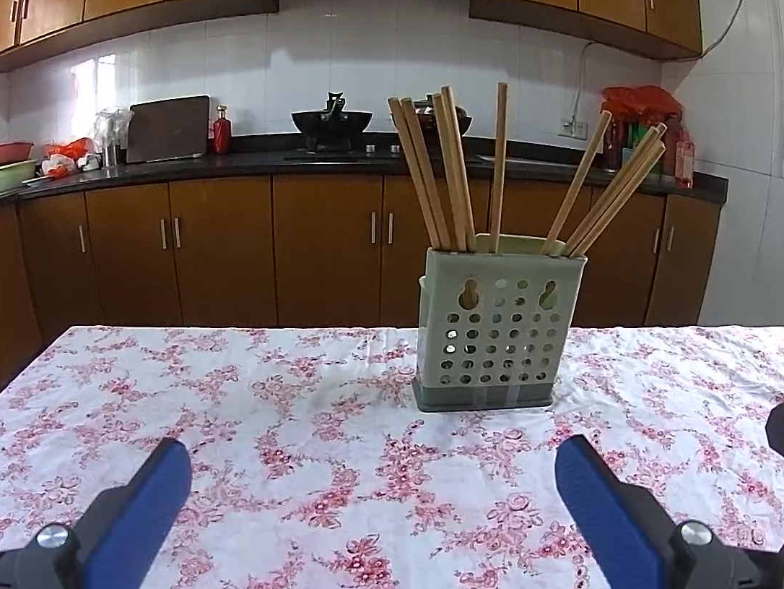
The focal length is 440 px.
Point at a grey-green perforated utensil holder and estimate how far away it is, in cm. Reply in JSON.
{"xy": [491, 316], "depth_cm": 35.0}
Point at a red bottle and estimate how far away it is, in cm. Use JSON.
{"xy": [223, 130], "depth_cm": 180.5}
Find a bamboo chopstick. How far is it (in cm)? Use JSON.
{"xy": [395, 107], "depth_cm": 24.8}
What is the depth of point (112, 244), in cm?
147.7
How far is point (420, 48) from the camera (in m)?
1.775
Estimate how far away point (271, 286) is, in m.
1.590
